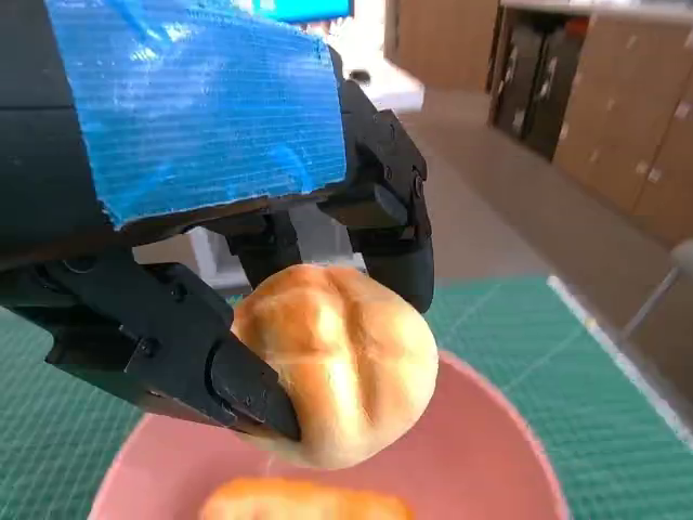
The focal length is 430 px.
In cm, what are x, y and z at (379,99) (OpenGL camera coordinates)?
(8.1, 38.5, -99.6)

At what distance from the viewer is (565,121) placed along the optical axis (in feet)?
7.50

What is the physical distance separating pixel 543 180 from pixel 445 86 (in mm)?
1627

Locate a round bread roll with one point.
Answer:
(336, 374)

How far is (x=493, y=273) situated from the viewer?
162.9 cm

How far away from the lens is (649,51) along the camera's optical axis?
1.77m

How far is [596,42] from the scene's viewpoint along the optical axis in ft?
6.69

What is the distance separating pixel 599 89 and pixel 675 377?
4.871 feet

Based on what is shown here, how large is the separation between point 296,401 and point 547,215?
2.15 meters

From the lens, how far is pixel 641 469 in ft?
0.92

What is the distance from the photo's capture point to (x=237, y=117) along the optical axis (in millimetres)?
66

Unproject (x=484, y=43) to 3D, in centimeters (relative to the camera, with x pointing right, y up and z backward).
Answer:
(107.3, 168.5, -324.5)

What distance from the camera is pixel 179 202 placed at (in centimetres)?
6.1

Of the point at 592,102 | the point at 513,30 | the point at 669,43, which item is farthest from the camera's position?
the point at 513,30

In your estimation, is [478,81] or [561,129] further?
[478,81]

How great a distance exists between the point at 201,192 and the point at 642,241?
2.15 m

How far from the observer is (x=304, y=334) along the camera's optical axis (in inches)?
4.49

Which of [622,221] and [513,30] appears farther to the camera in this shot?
[513,30]
